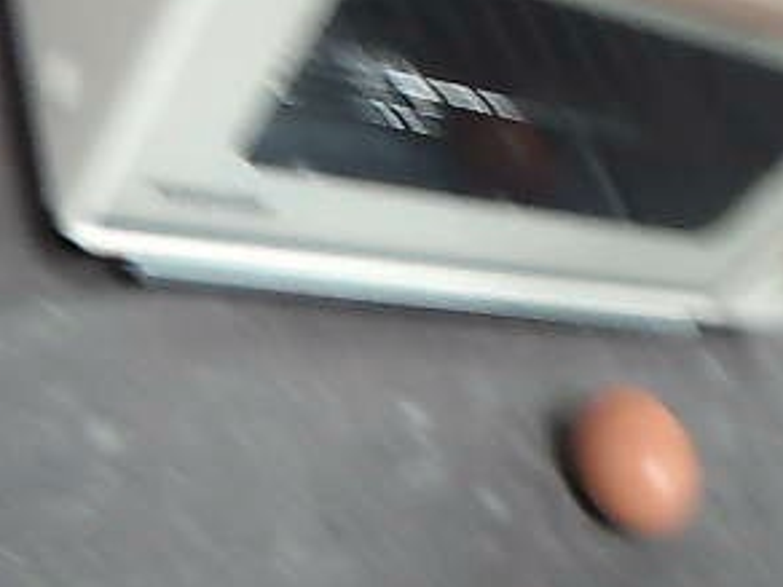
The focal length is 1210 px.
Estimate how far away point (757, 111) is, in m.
0.444
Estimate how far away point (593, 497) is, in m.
0.471
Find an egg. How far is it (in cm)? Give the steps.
Pixel: (636, 462)
Opposite edges: (595, 393), (666, 534)
Size in pixels = sqrt((666 - 595)^2 + (534 - 393)^2) = 158 px
Actual size ≈ 6.3 cm
Depth = focal length * actual size / size in pixels = 1210 * 6.3 / 158 = 48.2 cm
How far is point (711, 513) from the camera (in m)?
0.512
